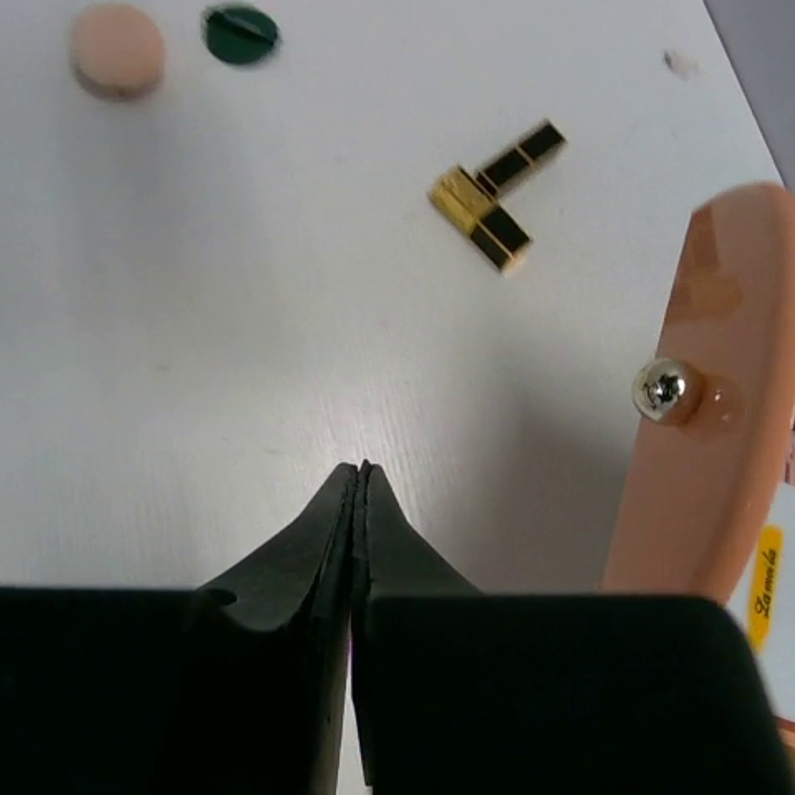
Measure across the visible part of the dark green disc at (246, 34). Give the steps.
Physical size ~ 5.2 cm
Edge pixels: (204, 34), (277, 34)
Size in the image = 277 - 204 = 73 px
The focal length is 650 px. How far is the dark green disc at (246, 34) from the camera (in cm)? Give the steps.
Depth = focal length * physical size / size in the image = 650 * 5.2 / 73 = 46.3 cm
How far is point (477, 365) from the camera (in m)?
0.430
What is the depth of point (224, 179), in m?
0.435
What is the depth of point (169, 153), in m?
0.433
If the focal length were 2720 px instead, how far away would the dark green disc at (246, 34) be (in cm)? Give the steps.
Depth = focal length * physical size / size in the image = 2720 * 5.2 / 73 = 193.8 cm
